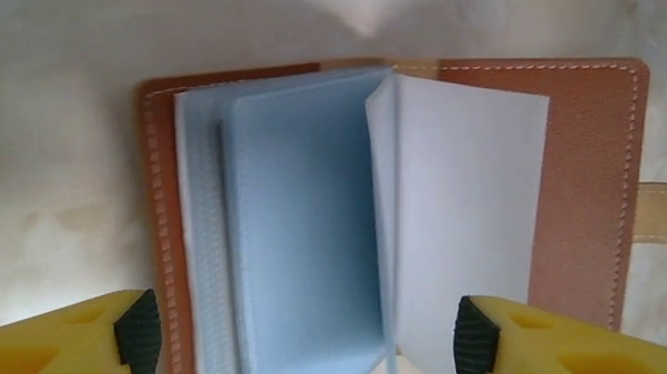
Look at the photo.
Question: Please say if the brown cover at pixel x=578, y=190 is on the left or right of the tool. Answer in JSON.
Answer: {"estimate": "right"}

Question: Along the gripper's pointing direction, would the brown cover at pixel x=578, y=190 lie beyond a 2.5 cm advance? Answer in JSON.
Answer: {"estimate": true}

